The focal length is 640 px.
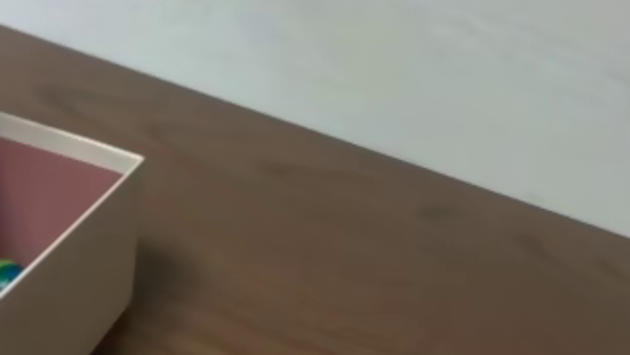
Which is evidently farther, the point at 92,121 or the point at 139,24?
the point at 139,24

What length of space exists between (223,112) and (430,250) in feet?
0.811

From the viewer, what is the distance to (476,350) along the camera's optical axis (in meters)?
0.387

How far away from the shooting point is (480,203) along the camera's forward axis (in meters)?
0.575

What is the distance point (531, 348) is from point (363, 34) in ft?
1.042

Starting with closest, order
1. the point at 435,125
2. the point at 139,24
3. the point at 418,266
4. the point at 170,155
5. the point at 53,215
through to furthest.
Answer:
the point at 53,215 → the point at 418,266 → the point at 170,155 → the point at 435,125 → the point at 139,24

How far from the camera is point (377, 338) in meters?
0.378

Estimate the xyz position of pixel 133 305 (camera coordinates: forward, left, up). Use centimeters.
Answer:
(35.9, 9.8, -7.1)

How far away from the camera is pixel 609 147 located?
0.559 metres

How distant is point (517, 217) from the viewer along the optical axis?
1.863 ft

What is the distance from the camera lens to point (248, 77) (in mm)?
629

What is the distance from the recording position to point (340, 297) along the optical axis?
1.330 feet

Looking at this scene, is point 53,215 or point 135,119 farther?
point 135,119

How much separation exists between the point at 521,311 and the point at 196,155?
283 mm

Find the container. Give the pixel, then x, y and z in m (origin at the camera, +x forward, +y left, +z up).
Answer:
(36, 326), at (0.247, 0.103, -0.056)

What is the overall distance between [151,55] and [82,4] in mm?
75

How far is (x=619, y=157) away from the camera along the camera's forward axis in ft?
1.836

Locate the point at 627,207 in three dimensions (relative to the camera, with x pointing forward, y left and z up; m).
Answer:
(0.576, -0.300, -0.028)
